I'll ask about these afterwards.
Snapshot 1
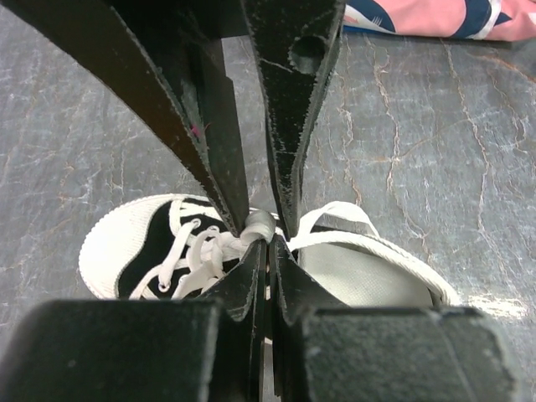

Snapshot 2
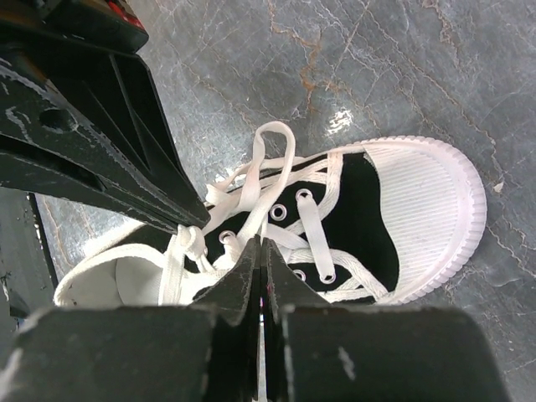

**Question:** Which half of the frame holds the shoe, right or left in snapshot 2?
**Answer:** right

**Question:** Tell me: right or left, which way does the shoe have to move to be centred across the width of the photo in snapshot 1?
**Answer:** right

